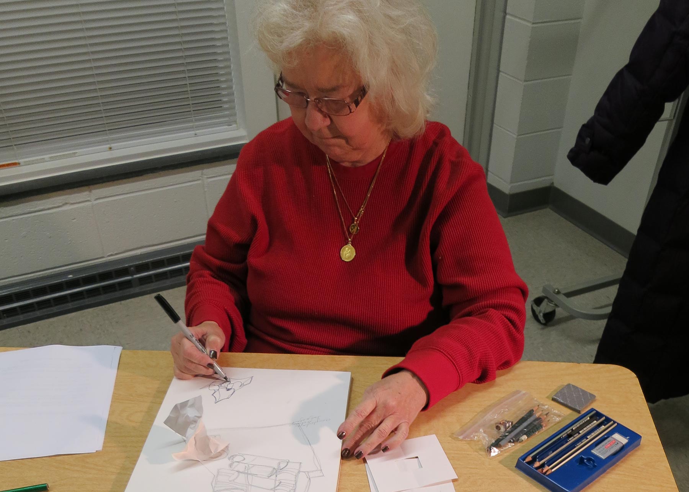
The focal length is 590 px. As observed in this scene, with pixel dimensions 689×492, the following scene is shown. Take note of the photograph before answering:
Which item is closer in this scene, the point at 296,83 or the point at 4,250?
the point at 296,83

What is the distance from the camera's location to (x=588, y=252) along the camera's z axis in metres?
2.74

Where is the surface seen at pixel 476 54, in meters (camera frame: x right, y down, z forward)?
(0.63, -0.92, 2.84)

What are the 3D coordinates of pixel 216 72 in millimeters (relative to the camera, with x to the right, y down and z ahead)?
(-511, -691, 2361)

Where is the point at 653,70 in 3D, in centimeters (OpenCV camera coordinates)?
(76, -43, 146)

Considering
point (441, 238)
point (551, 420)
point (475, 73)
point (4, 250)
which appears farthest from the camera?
point (475, 73)

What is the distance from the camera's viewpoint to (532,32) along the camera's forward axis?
102 inches

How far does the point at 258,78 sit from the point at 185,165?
461 mm

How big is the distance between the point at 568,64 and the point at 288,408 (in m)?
2.41

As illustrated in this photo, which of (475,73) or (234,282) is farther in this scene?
(475,73)

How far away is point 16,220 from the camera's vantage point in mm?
2217

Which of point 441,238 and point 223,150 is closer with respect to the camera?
point 441,238

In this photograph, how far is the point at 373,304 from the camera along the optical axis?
1113mm

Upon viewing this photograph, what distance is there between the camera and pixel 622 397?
3.08 feet

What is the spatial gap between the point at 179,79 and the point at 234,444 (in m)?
1.79

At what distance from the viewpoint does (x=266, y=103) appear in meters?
2.40

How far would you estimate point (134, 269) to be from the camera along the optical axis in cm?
248

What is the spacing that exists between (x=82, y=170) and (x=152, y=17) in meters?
0.62

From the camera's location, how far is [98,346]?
3.59ft

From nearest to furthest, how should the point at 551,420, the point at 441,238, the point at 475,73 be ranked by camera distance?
the point at 551,420 → the point at 441,238 → the point at 475,73

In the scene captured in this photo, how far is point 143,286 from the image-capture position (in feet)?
8.27

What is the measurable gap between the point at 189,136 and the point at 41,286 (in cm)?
83

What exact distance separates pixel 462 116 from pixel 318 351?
6.95 ft
